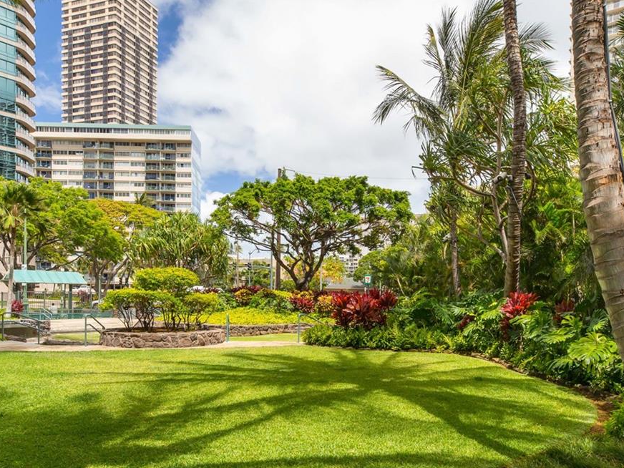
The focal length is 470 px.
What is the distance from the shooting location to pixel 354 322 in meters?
13.9

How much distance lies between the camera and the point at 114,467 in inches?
167

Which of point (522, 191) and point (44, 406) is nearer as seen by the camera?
point (44, 406)

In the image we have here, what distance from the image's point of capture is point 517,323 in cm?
1008

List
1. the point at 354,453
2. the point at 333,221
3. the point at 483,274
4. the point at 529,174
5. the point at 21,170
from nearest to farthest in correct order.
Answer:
the point at 354,453 → the point at 529,174 → the point at 483,274 → the point at 333,221 → the point at 21,170

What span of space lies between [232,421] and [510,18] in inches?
411

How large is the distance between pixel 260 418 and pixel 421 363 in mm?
5429

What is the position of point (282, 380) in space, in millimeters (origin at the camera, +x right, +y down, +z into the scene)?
(-543, 2734, 8372)

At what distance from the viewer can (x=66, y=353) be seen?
37.9ft

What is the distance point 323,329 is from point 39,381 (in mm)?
8269

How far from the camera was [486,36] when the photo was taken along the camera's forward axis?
1468 centimetres

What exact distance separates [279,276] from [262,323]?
50.6 feet

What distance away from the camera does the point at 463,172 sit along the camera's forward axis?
49.8 ft

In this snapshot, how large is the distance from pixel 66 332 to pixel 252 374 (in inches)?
541

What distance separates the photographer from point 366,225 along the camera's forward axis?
99.5 ft

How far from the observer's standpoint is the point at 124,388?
7498 mm

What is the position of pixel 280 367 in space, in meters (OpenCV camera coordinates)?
(-0.68, 2.91, 9.79)

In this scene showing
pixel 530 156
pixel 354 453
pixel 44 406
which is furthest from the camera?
pixel 530 156

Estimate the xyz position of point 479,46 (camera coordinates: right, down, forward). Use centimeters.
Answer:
(496, -539, 1480)

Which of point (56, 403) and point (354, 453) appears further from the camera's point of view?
point (56, 403)

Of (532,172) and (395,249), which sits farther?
(395,249)

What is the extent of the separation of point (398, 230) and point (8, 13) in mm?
55020

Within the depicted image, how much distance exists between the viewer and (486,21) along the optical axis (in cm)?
1465
